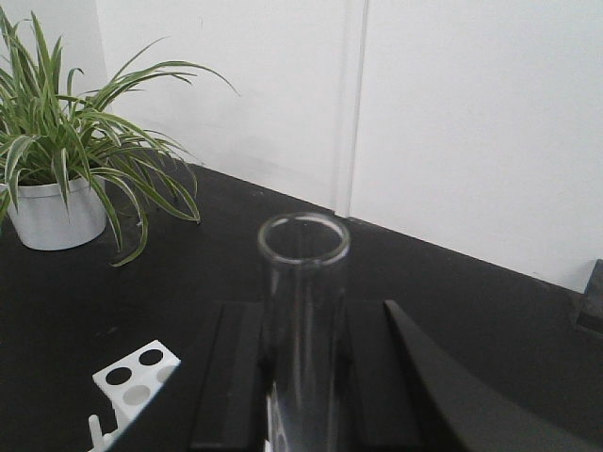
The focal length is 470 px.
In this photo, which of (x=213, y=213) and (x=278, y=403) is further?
(x=213, y=213)

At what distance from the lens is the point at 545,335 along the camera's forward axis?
0.644m

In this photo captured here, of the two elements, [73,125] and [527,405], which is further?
[73,125]

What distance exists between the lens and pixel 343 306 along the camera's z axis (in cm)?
10.3

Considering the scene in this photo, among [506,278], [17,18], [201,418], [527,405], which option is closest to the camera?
[201,418]

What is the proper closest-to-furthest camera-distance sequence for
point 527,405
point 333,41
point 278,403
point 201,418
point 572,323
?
point 201,418 < point 278,403 < point 527,405 < point 572,323 < point 333,41

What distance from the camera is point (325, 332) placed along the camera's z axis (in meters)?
0.097

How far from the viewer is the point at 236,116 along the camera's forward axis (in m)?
1.017

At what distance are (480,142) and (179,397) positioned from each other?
29.00 inches

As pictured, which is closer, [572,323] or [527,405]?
[527,405]

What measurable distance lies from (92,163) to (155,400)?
0.755 m

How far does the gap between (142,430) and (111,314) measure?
0.639 metres

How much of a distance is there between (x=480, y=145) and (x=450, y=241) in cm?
18.4

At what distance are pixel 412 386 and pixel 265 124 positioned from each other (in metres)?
0.923

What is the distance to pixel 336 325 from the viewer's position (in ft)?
0.325

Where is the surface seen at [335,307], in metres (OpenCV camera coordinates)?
(0.007, 0.020, 0.098)

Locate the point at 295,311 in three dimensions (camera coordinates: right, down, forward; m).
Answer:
(-0.001, 0.020, 0.093)

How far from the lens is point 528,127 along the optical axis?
0.691 metres

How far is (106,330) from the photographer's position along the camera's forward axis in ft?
2.058

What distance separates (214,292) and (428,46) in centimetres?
50.4

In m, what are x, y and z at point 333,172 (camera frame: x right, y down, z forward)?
(0.064, -0.074, 0.923)

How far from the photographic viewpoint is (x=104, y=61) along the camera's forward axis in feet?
3.970

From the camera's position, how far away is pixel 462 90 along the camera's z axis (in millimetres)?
725
